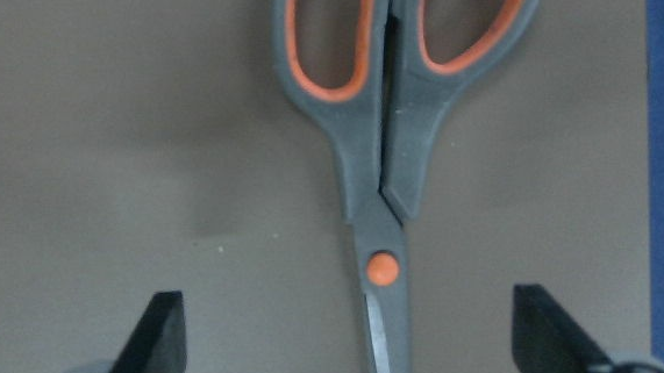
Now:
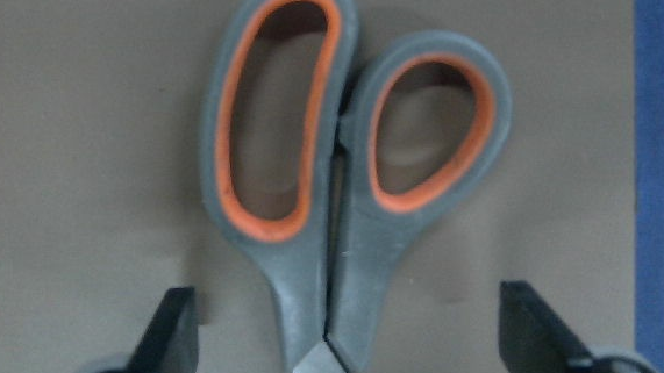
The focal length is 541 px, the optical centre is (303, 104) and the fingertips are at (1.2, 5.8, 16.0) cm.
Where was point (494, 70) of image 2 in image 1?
out of view
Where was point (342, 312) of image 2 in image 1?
[395, 164]
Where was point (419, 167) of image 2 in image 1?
[459, 39]
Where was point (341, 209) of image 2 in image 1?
[393, 76]
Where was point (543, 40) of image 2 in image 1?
out of view
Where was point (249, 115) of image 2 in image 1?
out of view
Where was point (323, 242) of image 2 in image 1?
[379, 102]
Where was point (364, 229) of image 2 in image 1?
[414, 89]
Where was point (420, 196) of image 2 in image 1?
[463, 60]
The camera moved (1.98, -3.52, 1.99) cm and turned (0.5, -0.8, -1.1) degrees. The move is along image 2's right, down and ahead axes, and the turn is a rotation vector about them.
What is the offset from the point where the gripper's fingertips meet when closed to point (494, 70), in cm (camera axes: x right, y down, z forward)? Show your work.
Match in image 1: out of view, so can't triangulate
Depth ≈ 14.1 cm
Right of the camera = (x - centre x) × depth / focal length = (494 - 303) × 14.1 / 541 = 5.0 cm
Down from the camera = (y - centre y) × depth / focal length = (70 - 104) × 14.1 / 541 = -0.9 cm
Offset = (right, down, depth) - fingertips = (5.0, -0.9, 14.1) - (1.2, 5.8, 16.0) = (3.8, -6.7, -1.9) cm
Between the fingers? no
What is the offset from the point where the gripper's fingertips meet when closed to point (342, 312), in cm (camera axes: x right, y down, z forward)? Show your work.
Match in image 1: (395, 164)
Lens distortion: small
With the camera's turn undone = (395, 164) rotated by (-0.5, 0.8, 1.1) degrees = (402, 171)
Shift in y = 171 - 312 = -141 px
Pixels from centre = 171 - 104 = 67 px
Depth = (focal length × move down - pixels from centre × move ahead) / shift = (541 × (-3.52) - 67 × 1.99) / (-141) = (-1904.32 - 133.33) / (-141) = -2037.65 / (-141) = 14.5 cm
Right of the camera = (x - centre x) × depth / focal length = (342 - 303) × 14.5 / 541 = 1.0 cm
Down from the camera = (y - centre y) × depth / focal length = (312 - 104) × 14.5 / 541 = 5.6 cm
Offset = (right, down, depth) - fingertips = (1.0, 5.6, 14.5) - (1.2, 5.8, 16.0) = (-0.2, -0.2, -1.5) cm
Between the fingers? yes
